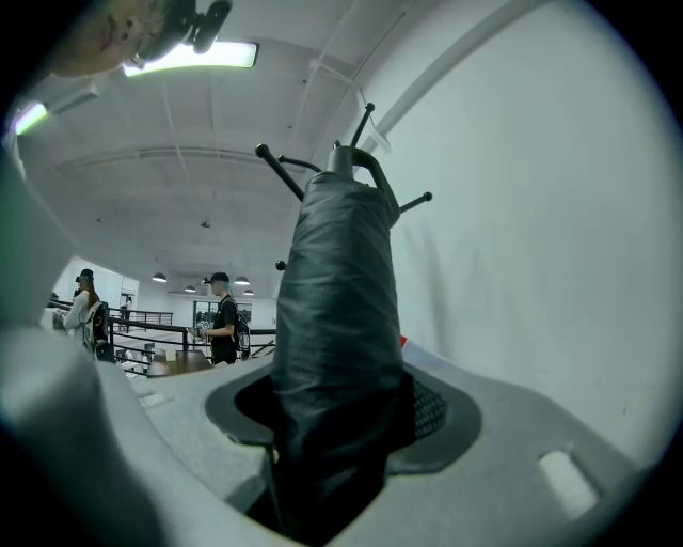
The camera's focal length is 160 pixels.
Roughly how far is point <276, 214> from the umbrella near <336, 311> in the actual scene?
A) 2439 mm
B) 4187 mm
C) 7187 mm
B
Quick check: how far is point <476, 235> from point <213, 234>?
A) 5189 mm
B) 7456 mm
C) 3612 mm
A
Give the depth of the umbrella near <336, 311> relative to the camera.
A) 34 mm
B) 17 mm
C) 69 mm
C
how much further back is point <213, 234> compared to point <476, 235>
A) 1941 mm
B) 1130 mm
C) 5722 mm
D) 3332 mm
D
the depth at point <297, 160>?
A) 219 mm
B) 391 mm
B
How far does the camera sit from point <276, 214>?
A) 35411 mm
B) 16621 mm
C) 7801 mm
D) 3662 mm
D
